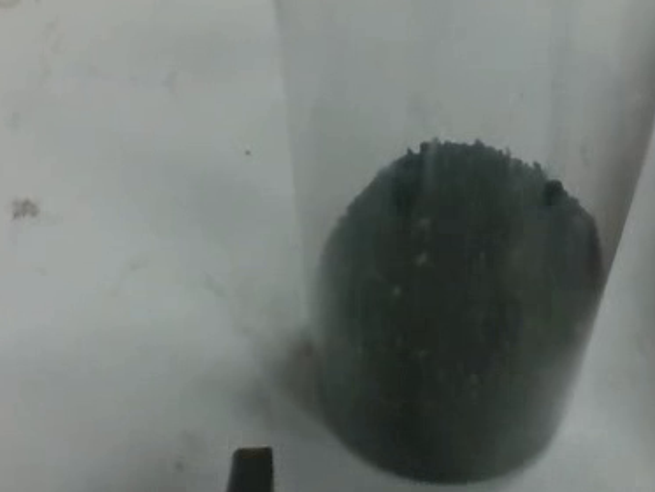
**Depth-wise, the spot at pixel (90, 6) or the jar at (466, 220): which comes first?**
jar at (466, 220)

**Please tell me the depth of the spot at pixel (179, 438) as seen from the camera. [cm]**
26.0

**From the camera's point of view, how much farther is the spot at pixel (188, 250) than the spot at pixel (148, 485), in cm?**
4.2

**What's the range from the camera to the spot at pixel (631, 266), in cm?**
28.5

